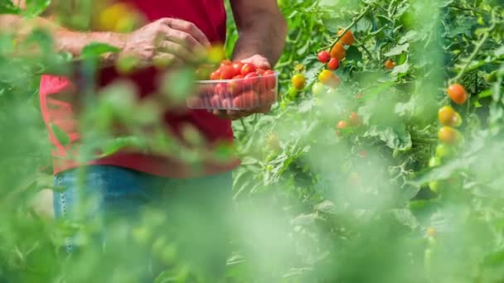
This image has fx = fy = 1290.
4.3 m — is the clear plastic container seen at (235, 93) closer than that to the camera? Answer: yes
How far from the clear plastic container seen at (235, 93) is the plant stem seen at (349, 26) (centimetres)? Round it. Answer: 43 cm
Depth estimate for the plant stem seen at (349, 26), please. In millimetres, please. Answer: 2815 mm
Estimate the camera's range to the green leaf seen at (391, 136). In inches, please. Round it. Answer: 104 in
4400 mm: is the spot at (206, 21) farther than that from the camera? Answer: no
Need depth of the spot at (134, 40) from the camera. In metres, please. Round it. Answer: 2.44 m
